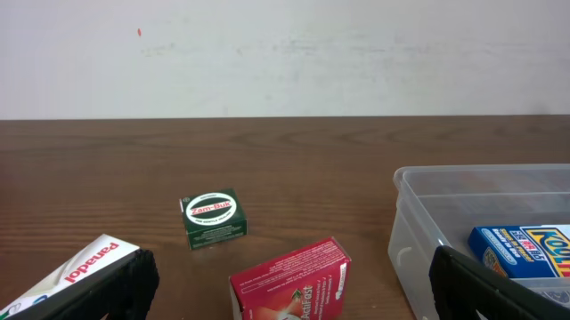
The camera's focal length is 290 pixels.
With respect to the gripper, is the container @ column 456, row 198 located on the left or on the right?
right

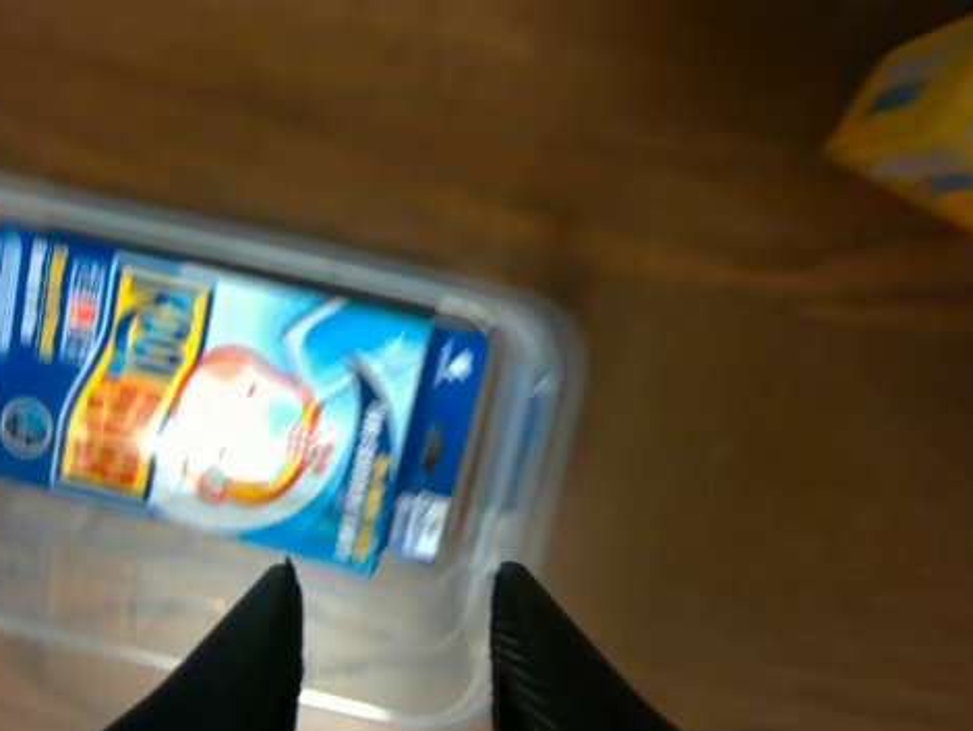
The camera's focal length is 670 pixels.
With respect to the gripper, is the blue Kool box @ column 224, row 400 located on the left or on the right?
left

